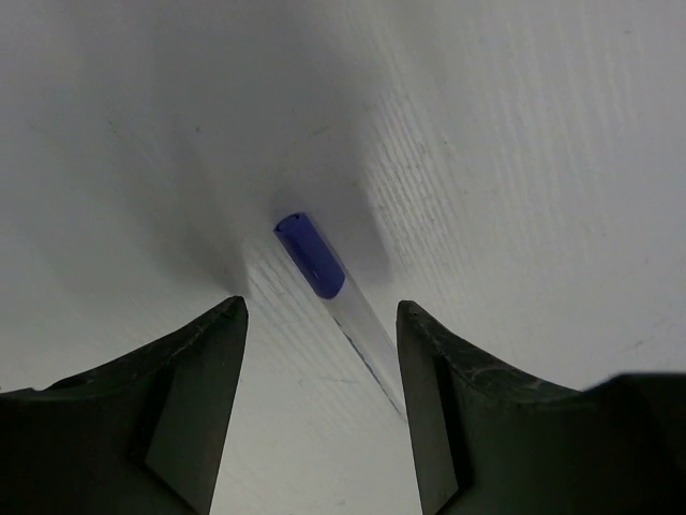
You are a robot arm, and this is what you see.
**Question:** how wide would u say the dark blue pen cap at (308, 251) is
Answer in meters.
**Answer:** Close to 0.012 m.

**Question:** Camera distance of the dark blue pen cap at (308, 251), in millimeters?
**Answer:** About 142 mm from the camera.

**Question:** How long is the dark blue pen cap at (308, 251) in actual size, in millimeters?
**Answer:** I'd guess 32 mm.

